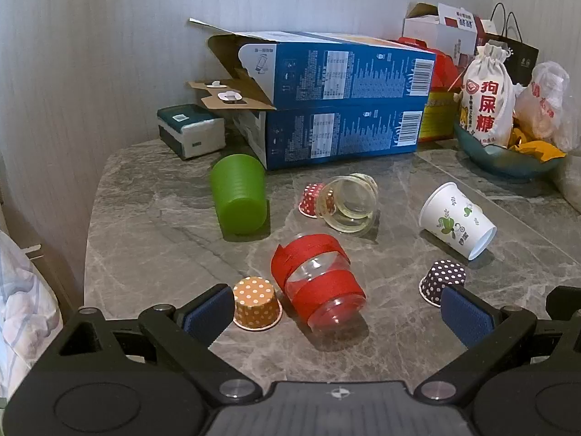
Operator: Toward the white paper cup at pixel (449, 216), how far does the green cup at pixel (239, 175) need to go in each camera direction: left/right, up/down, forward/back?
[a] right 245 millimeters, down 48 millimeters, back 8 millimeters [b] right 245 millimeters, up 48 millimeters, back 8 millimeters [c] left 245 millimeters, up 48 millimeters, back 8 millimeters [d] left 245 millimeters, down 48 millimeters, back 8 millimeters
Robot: [a] right 245 millimeters, down 48 millimeters, back 8 millimeters
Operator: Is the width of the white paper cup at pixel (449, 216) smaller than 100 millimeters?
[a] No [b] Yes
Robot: [b] Yes
